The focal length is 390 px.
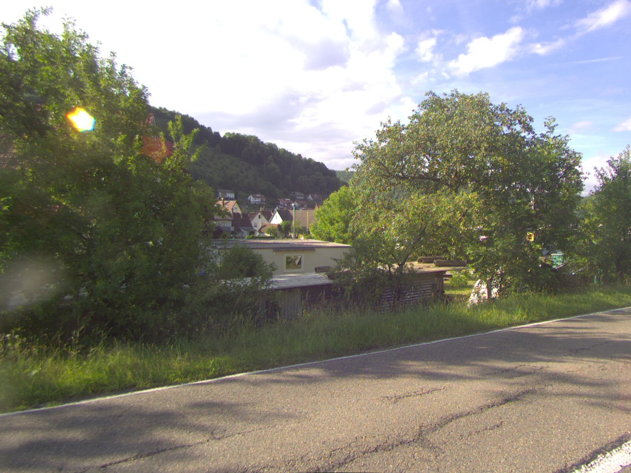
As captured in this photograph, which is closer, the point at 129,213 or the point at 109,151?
the point at 109,151

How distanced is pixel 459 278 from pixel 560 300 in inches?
525

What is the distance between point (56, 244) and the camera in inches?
210

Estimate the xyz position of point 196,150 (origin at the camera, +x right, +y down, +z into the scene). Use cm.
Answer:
(-230, -161, 773)

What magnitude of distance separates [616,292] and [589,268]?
16.8 feet

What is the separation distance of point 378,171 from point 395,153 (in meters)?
0.86

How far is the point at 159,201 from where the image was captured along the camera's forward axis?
686cm

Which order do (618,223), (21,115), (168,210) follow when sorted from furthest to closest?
(618,223) → (21,115) → (168,210)

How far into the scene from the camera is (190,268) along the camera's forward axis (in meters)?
6.73

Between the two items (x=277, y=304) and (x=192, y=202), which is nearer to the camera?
(x=192, y=202)

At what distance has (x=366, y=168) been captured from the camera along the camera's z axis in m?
11.7

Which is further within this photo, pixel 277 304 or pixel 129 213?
pixel 277 304

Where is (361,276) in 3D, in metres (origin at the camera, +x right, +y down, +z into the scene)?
(1.02, 0.86, 8.51)

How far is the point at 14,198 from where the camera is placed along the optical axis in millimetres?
5135

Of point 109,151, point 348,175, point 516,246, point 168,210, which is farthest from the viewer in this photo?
point 348,175

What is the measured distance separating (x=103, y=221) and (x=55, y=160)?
1.32 m

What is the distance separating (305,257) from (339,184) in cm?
2752

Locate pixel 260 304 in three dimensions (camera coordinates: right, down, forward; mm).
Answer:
(-1199, 1438, 8569)

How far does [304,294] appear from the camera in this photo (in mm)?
9070

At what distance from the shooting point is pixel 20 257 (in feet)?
17.5

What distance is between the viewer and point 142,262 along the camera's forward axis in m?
5.60

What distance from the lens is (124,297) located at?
5.85m

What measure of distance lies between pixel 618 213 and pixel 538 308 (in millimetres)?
10250
